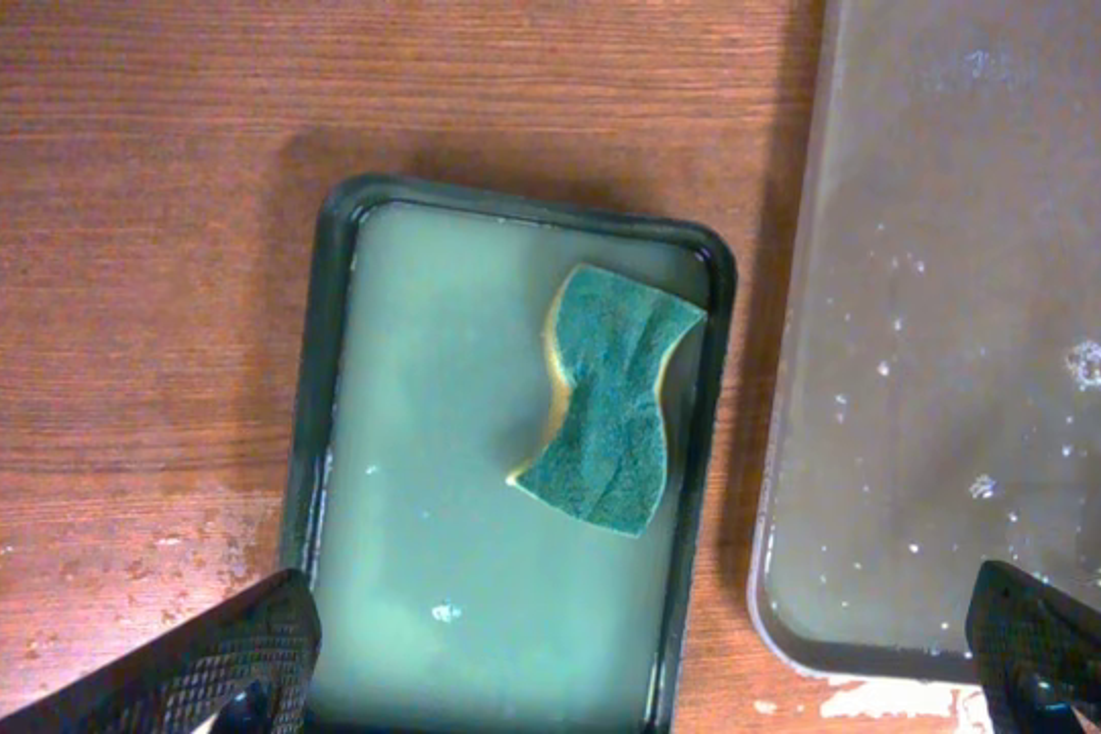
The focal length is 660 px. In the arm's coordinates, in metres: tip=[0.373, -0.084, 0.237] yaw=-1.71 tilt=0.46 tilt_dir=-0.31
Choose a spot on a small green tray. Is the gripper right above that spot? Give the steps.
Small green tray: pixel (323, 404)
Going straight down, the gripper lands at: (607, 437)
Gap right in the picture ≈ -0.135 m
Gap up in the picture ≈ 0.014 m
Picture right, in the arm's axes = (cos(yaw), sin(yaw)) = (cos(-1.71), sin(-1.71)) = (-0.139, -0.990)
Picture up, in the arm's axes = (-sin(yaw), cos(yaw)) = (0.990, -0.139)
Move = gap right × picture right + gap up × picture up = -0.135 × (-0.139, -0.990) + 0.014 × (0.990, -0.139) = (0.033, 0.132) m
Goal = tip + move = (0.373, -0.084) + (0.033, 0.132) = (0.406, 0.048) m
Length of the move = √(0.033² + 0.132²) = 0.136 m
Lined up (within 0.02 m)? 0.136 ≥ 0.02, so no
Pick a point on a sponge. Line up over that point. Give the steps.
Sponge: pixel (606, 398)
Going straight down, the gripper lands at: (607, 437)
Gap right in the picture ≈ -0.001 m
Gap up in the picture ≈ 0.019 m
Picture right, in the arm's axes = (cos(yaw), sin(yaw)) = (cos(-1.71), sin(-1.71)) = (-0.139, -0.990)
Picture up, in the arm's axes = (-sin(yaw), cos(yaw)) = (0.990, -0.139)
Move = gap right × picture right + gap up × picture up = -0.001 × (-0.139, -0.990) + 0.019 × (0.990, -0.139) = (0.019, -0.002) m
Goal = tip + move = (0.373, -0.084) + (0.019, -0.002) = (0.392, -0.086) m
Length of the move = √(0.019² + (-0.002)²) = 0.019 m
Lined up already (within 0.02 m)? 0.019 < 0.02, so yes
